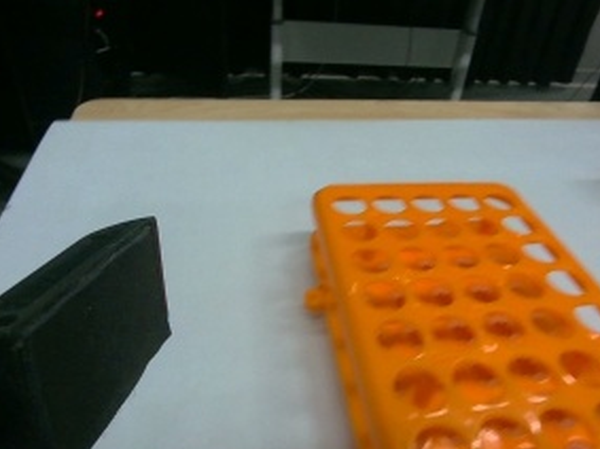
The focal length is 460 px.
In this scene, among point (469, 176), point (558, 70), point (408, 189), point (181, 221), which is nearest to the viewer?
point (408, 189)

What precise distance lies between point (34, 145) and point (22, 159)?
2.21 inches

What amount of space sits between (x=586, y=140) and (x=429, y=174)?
20.7 centimetres

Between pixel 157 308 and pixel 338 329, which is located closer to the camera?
pixel 157 308

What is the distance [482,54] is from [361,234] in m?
2.434

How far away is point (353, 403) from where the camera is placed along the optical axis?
0.185 m

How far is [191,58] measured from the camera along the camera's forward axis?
1.739m

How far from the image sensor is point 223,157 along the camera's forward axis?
1.235ft

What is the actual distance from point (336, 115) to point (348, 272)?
13.18 inches

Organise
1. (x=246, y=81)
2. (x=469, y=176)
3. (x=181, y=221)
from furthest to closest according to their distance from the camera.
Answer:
(x=246, y=81), (x=469, y=176), (x=181, y=221)

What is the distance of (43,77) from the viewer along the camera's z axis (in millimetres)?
1289

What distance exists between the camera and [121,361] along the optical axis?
0.077 metres

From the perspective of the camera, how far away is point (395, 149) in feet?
1.334

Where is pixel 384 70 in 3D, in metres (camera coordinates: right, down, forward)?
(0.430, -0.776, 2.284)

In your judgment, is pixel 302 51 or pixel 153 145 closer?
pixel 153 145

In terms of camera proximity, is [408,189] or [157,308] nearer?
[157,308]

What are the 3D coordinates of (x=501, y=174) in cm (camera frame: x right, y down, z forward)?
(17.4, -4.3, 38.1)

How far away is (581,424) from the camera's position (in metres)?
0.149

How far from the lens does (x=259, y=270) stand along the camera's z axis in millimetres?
274

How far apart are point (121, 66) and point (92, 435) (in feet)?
6.758

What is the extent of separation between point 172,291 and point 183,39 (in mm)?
1675

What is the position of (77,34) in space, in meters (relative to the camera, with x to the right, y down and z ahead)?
(-0.588, -0.505, 1.275)

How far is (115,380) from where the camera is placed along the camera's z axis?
76 mm
